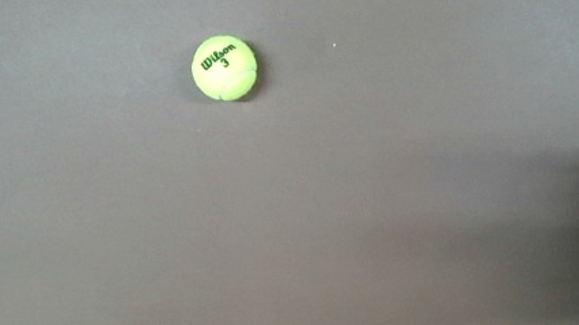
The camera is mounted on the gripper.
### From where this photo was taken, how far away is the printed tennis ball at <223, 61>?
Maybe 54.7 cm.

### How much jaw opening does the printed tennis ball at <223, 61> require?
6.7 cm, roughly.

